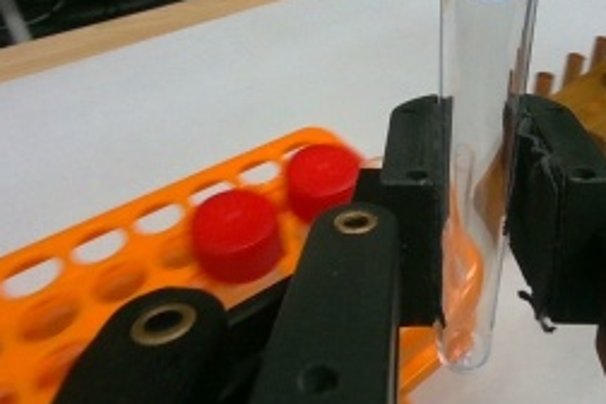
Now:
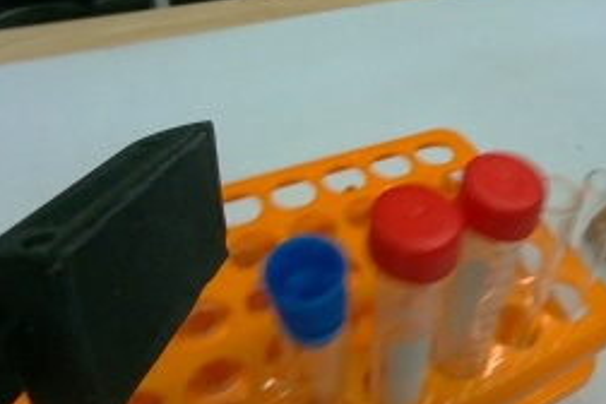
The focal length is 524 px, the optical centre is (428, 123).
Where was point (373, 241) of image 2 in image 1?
[199, 255]
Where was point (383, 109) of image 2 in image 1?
[259, 117]
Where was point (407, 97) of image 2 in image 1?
[283, 101]
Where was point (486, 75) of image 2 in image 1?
[361, 67]
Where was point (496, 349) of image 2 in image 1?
hidden
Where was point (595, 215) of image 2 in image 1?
hidden
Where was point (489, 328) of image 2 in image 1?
hidden
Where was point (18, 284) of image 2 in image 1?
on the gripper
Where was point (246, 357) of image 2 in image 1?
hidden
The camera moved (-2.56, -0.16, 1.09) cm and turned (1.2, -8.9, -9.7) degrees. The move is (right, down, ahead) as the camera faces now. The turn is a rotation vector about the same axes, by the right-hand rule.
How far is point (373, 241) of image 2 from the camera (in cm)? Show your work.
In image 1: (199, 255)
Lens distortion: small
Without the rotation = (199, 255) rotated by (-1.2, 8.9, 9.7) degrees = (271, 227)
Shift in x = 271 - 373 = -102 px
Pixels from centre = 271 - 428 = -157 px
Depth = (focal length · move right - pixels from centre · move ahead) / shift = (524 · (-2.56) - (-157) · 1.09) / (-102) = (-1341.44 - (-171.13)) / (-102) = -1170.31 / (-102) = 11.5 cm
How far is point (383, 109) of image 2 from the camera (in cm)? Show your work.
In image 1: (259, 117)
Lens distortion: small
Without the rotation = (259, 117) rotated by (-1.2, 8.9, 9.7) degrees = (347, 107)
Shift in x = 347 - 383 = -36 px
Pixels from centre = 347 - 428 = -81 px
Depth = (focal length · move right - pixels from centre · move ahead) / shift = (524 · (-2.56) - (-81) · 1.09) / (-36) = (-1341.44 - (-88.29)) / (-36) = -1253.15 / (-36) = 34.8 cm
